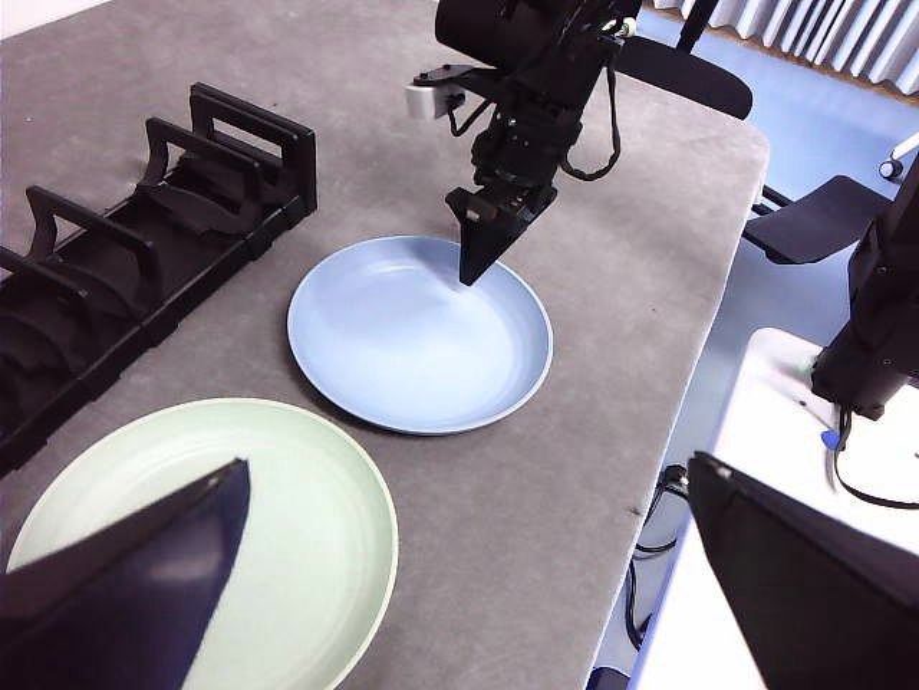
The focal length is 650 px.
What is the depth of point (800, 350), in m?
0.572
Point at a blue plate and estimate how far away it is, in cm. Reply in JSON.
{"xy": [402, 345], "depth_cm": 50.7}
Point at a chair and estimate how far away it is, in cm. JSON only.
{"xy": [819, 216], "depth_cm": 137.4}
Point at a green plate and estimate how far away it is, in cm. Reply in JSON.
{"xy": [300, 531], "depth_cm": 39.4}
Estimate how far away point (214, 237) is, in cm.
53.7
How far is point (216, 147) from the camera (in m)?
0.513
